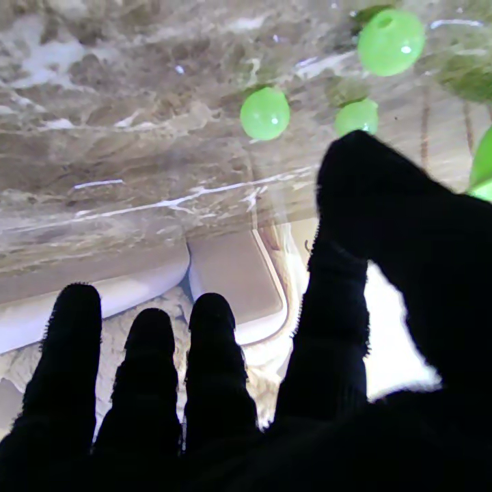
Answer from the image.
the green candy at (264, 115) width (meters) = 0.02
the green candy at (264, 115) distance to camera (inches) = 6
